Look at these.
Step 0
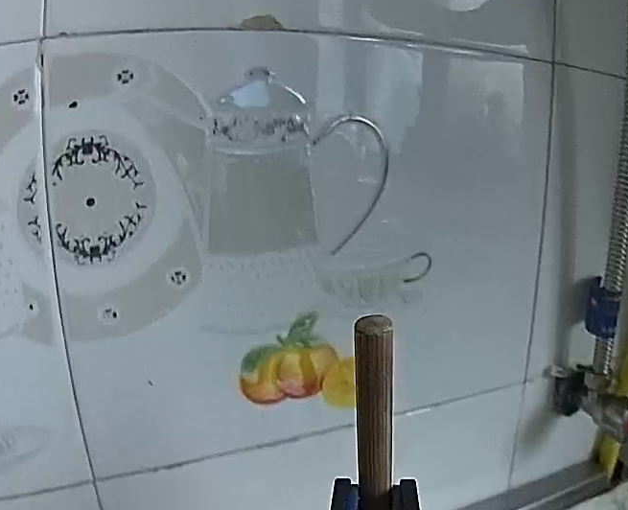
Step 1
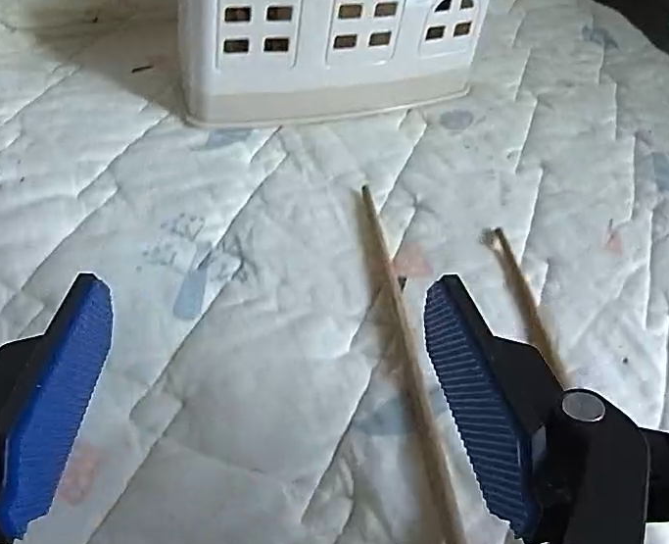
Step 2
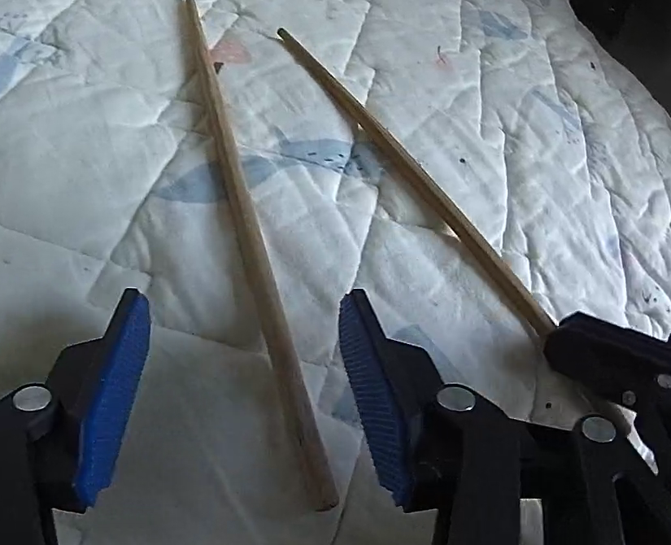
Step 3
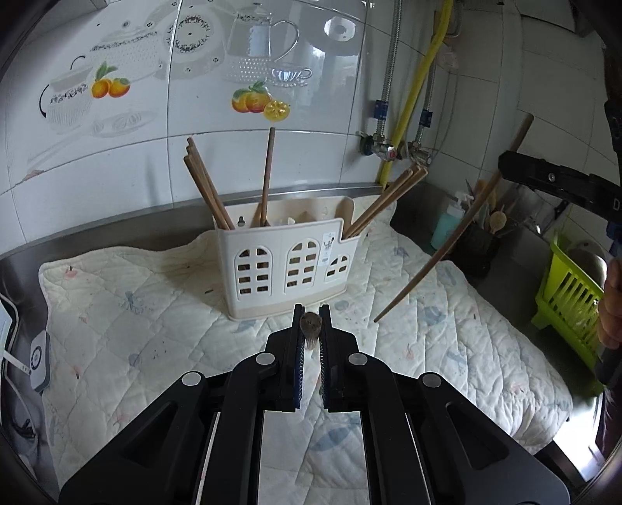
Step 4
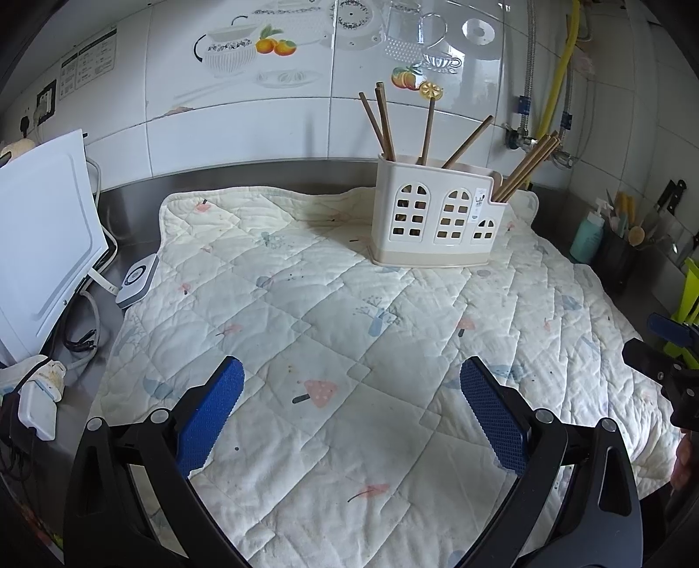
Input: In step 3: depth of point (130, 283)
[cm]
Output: 30.8
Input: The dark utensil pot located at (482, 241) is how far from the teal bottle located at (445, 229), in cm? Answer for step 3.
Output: 10.1
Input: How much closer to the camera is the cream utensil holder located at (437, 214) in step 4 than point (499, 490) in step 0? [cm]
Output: 13.9
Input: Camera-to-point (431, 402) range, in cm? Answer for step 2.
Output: 8.6
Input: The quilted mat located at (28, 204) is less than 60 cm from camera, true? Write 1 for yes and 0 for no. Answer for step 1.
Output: 1
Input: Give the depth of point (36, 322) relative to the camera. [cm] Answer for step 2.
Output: 12.2
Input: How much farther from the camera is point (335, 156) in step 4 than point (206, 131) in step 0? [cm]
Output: 11.8
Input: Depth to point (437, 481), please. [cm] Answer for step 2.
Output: 7.4
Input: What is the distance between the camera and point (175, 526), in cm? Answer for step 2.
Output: 11.0
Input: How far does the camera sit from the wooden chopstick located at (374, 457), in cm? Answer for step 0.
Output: 10.8
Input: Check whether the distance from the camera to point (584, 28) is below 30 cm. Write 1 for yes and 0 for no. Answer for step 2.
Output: 0
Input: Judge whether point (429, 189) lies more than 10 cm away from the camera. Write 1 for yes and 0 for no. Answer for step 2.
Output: 1
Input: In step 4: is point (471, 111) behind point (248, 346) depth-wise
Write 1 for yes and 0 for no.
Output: 1
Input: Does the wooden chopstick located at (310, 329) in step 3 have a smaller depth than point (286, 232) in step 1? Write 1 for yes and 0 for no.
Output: 1
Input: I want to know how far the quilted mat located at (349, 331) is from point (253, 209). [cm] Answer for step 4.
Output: 27.6
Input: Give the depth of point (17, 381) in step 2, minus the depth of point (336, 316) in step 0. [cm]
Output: -25.1
